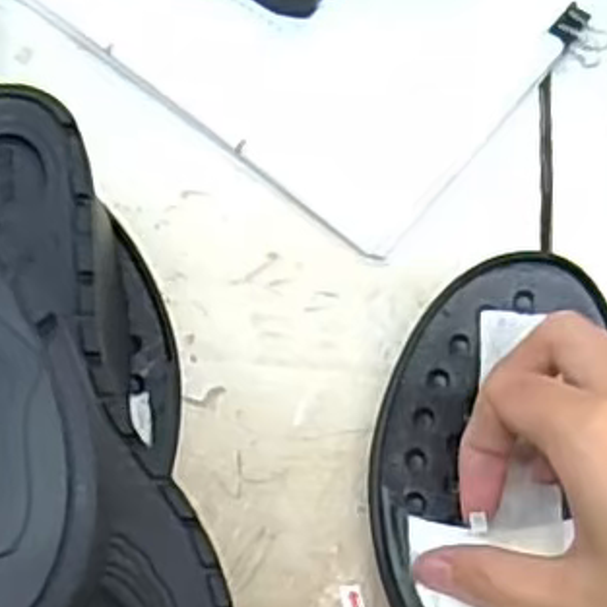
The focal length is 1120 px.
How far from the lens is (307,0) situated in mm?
461

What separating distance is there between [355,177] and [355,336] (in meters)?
0.07

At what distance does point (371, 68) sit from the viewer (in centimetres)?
46.3

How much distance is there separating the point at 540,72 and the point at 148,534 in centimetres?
27.1

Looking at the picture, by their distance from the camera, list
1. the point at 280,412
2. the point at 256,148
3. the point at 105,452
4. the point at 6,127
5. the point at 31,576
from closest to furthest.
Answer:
the point at 31,576 < the point at 105,452 < the point at 6,127 < the point at 280,412 < the point at 256,148

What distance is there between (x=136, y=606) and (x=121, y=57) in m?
0.24

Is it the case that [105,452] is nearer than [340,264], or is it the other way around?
[105,452]

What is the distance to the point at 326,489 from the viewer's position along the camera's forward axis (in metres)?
0.39

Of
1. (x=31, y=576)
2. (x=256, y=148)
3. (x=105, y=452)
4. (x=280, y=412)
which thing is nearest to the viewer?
(x=31, y=576)

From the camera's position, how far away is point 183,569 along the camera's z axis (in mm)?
299

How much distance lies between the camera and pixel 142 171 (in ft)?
1.43

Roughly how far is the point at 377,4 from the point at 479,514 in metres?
0.22

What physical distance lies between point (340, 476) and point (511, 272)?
3.82 inches

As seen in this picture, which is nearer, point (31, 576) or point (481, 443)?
point (31, 576)

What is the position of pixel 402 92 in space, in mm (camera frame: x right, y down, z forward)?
(40, -85, 461)

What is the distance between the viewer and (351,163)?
44.3 cm

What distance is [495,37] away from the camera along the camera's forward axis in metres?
0.48

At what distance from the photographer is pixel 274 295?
1.380 feet

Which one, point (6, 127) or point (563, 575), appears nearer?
point (563, 575)

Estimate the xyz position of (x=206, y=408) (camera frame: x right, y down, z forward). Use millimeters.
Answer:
(-35, 38, 399)

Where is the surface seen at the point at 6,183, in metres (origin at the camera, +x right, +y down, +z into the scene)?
(-0.091, -0.037, 0.344)

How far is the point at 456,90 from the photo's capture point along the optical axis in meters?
0.46

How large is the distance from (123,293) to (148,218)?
3.9cm
